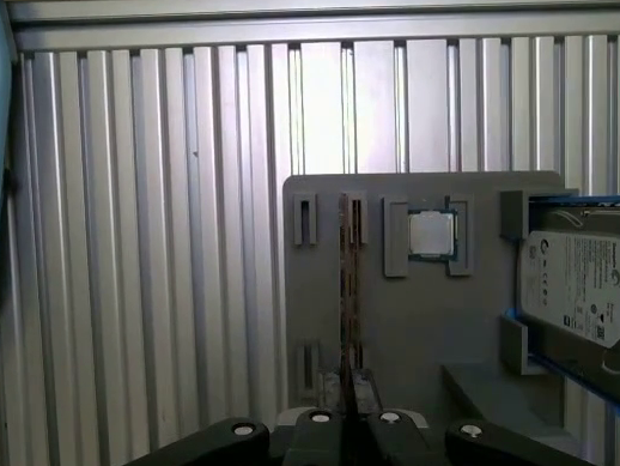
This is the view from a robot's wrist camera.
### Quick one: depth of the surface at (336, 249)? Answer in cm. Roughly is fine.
Looks like 35 centimeters.

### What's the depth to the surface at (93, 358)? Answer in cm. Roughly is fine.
The depth is 36 centimeters.

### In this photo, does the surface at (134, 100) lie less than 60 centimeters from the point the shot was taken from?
Yep

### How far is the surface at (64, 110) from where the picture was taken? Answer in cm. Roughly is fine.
The depth is 35 centimeters.

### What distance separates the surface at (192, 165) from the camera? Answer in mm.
That's 354 millimeters.

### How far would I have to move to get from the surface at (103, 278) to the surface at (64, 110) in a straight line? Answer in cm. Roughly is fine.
Estimated: 13 centimeters.

